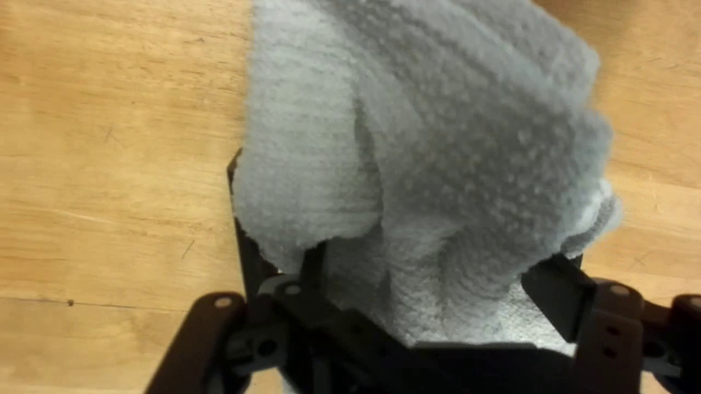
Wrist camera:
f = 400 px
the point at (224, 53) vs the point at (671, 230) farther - the point at (671, 230)
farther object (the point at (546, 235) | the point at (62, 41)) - the point at (62, 41)
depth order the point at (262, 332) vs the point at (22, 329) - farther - the point at (22, 329)
